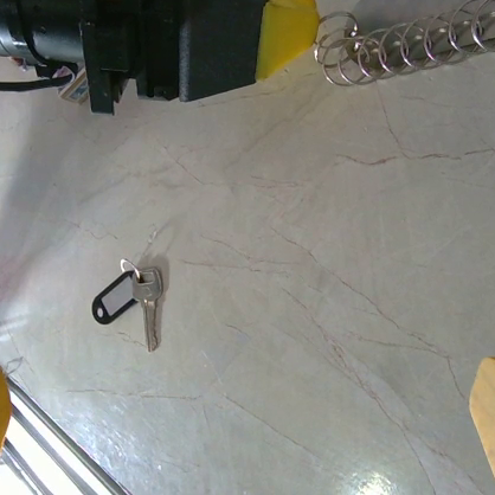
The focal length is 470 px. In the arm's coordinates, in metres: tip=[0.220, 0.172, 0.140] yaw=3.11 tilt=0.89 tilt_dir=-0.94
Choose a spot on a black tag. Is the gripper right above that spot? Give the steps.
Black tag: at (116, 299)
Spot straight below the gripper: (427, 343)
Error right in the image ≈ -0.204 m
Error up in the image ≈ 0.022 m
Image right, in the arm's axes = (cos(yaw), sin(yaw)) = (cos(3.11), sin(3.11)) = (-1.000, 0.032)
Image up, in the arm's axes = (-sin(yaw), cos(yaw)) = (-0.032, -1.000)
Move = error right × image right + error up × image up = -0.204 × (-1.000, 0.032) + 0.022 × (-0.032, -1.000) = (0.203, -0.029) m
Goal = tip + move = (0.220, 0.172) + (0.203, -0.029) = (0.423, 0.143) m
Length of the move = √(0.203² + (-0.029)²) = 0.205 m
Lined up (within 0.02 m)? 0.205 ≥ 0.02, so no
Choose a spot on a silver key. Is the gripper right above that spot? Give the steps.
Silver key: at (146, 287)
Spot straight below the gripper: (427, 343)
Error right in the image ≈ -0.174 m
Error up in the image ≈ 0.030 m
Image right, in the arm's axes = (cos(yaw), sin(yaw)) = (cos(3.11), sin(3.11)) = (-1.000, 0.032)
Image up, in the arm's axes = (-sin(yaw), cos(yaw)) = (-0.032, -1.000)
Move = error right × image right + error up × image up = -0.174 × (-1.000, 0.032) + 0.030 × (-0.032, -1.000) = (0.173, -0.036) m
Goal = tip + move = (0.220, 0.172) + (0.173, -0.036) = (0.393, 0.136) m
Length of the move = √(0.173² + (-0.036)²) = 0.177 m
Lined up (within 0.02 m)? 0.177 ≥ 0.02, so no
